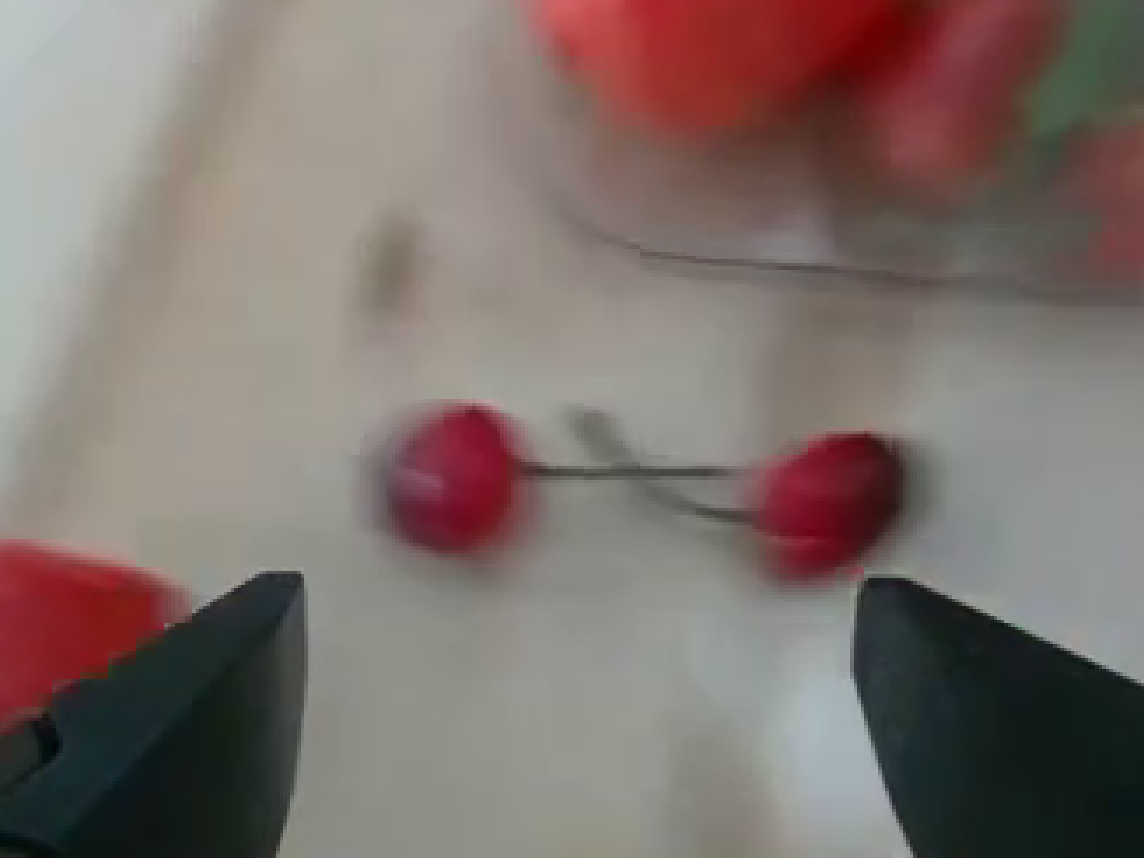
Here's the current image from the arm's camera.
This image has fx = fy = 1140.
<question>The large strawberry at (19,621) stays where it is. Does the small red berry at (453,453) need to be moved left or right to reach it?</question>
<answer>Left</answer>
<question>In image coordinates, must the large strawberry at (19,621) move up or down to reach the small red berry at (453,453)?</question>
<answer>Up</answer>
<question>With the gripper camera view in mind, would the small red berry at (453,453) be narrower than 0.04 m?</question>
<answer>Yes</answer>
